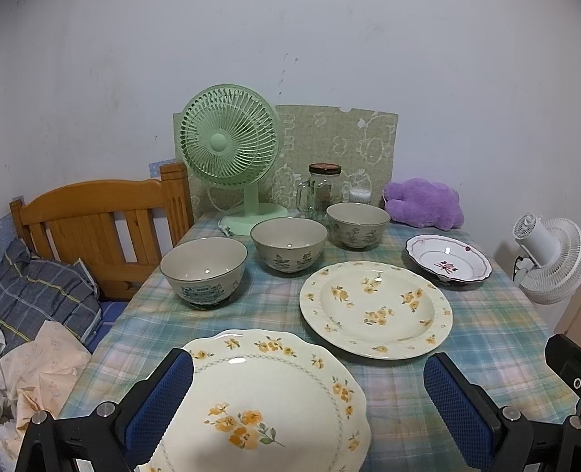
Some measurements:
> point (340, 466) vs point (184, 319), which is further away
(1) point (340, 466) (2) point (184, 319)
(2)
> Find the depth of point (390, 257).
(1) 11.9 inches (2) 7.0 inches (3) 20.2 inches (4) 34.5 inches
(3)
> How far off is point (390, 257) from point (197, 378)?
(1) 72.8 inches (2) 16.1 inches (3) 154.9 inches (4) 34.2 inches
(2)
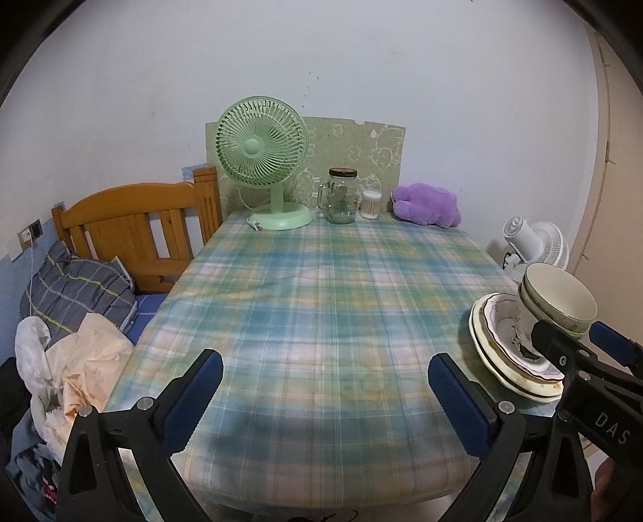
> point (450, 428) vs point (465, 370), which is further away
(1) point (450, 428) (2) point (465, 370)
(2)
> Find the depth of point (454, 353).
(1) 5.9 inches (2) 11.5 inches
(2)
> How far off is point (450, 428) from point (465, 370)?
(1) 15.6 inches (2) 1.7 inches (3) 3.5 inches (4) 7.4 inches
(3)
